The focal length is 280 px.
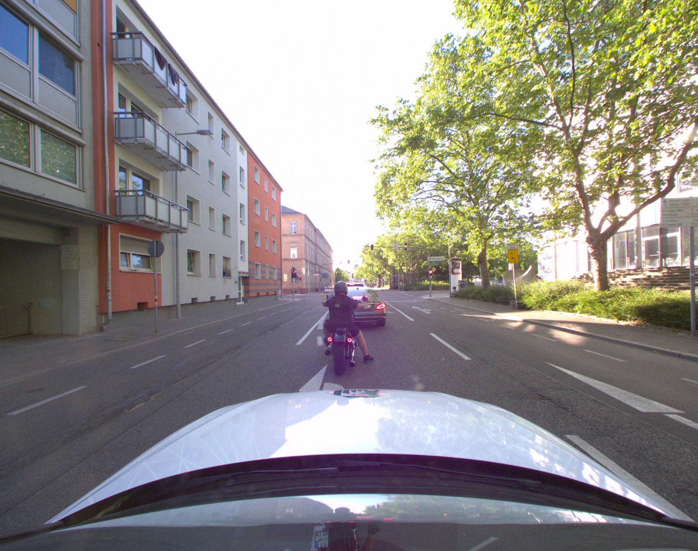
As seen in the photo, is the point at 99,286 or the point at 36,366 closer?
the point at 36,366

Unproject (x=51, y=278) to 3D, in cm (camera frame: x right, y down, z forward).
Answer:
(-958, 11, 922)

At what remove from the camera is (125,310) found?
10.5 m

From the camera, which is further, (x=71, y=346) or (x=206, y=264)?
(x=206, y=264)

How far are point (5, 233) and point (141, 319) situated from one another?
4815 millimetres

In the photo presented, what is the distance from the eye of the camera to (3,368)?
18.6ft

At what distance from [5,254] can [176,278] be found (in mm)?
5113

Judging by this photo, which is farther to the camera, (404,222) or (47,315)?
(404,222)

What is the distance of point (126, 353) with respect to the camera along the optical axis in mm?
7045

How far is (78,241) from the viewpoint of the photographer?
9012mm

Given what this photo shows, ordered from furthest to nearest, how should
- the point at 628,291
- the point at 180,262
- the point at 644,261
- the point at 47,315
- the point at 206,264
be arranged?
the point at 644,261 → the point at 206,264 → the point at 180,262 → the point at 628,291 → the point at 47,315

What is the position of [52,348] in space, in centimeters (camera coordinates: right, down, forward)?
(-764, 187, 734)

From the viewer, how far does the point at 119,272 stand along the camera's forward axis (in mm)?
10240

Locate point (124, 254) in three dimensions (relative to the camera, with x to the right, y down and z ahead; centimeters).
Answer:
(-874, -80, 1115)

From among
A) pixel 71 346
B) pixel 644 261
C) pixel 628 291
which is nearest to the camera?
pixel 71 346

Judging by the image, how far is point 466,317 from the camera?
12.4m

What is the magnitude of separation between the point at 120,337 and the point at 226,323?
13.2ft

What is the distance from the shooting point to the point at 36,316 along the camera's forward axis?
914 centimetres

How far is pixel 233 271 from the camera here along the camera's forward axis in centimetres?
1944

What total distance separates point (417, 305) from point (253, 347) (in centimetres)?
1400

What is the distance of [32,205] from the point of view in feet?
23.4

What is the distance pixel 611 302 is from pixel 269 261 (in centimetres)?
2472

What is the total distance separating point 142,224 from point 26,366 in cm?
641
